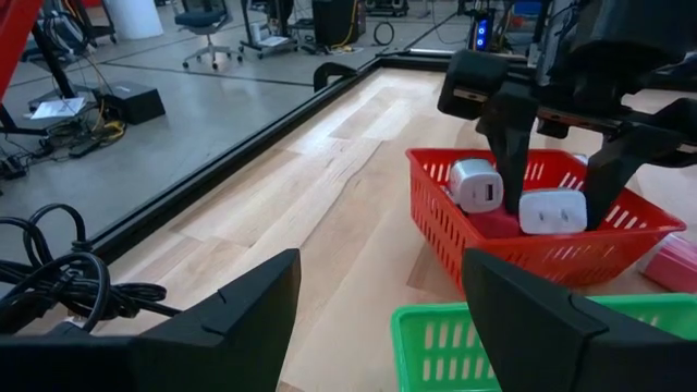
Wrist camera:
For the next grasp on the red basket near x=582, y=259, shift left or shift right?
=> From what I can see, right.
Going 0.074 meters along the direction the fingers point: short of the red basket near x=582, y=259 still?
=> Yes.
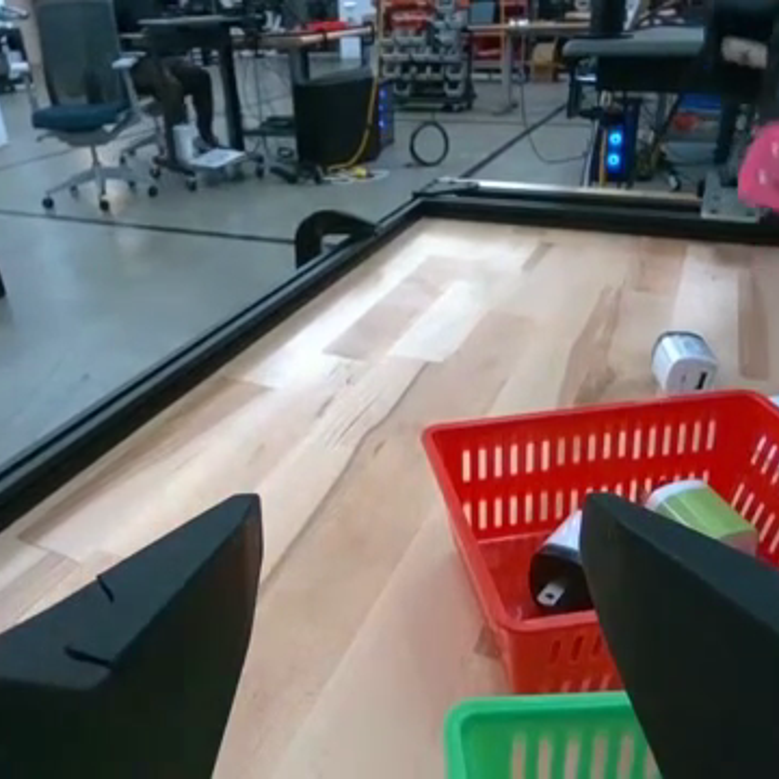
For the next grasp on the red basket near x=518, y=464, shift left or shift right?
=> From what I can see, right.
Going 0.12 meters along the direction the fingers point: short of the red basket still?
=> Yes.
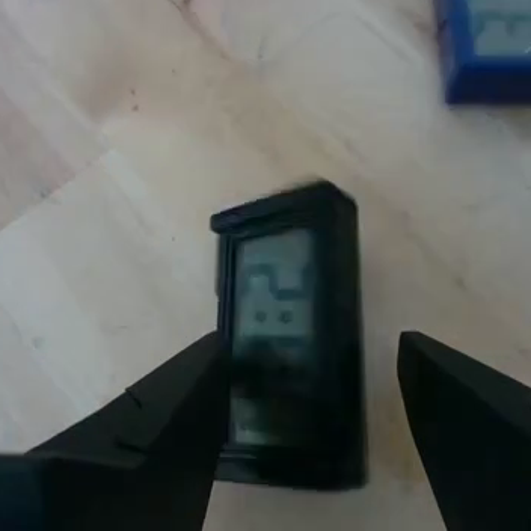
For the next grasp on the clock near x=515, y=62, shift left or shift right?
=> From what I can see, right.
Going 0.06 meters along the direction the fingers point: short of the clock near x=515, y=62 still?
=> No.
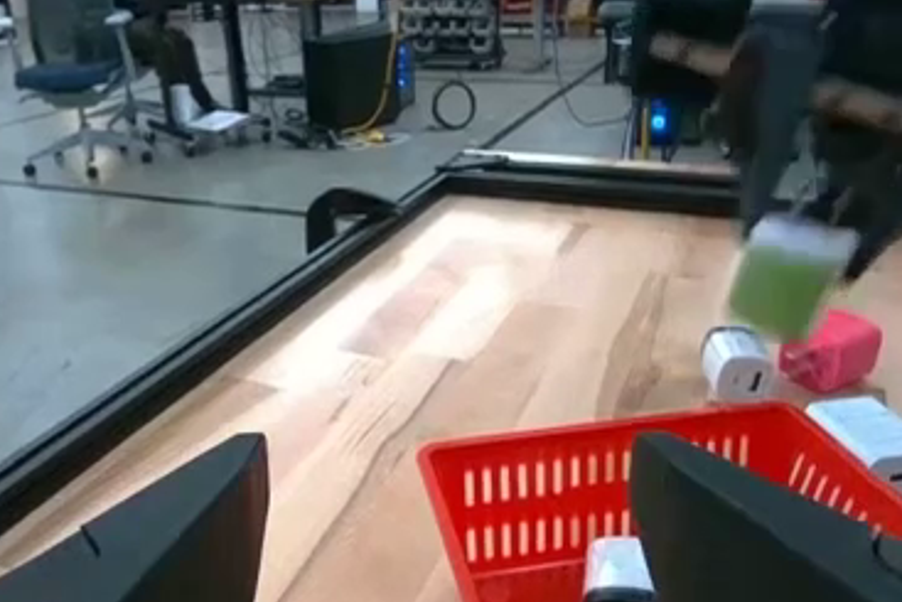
For the next grasp on the small green cube-shaped plug near x=800, y=251, shift left or shift right?
=> From what I can see, right.
Going 0.089 meters along the direction the fingers point: short of the red basket near x=527, y=490 still?
=> Yes.
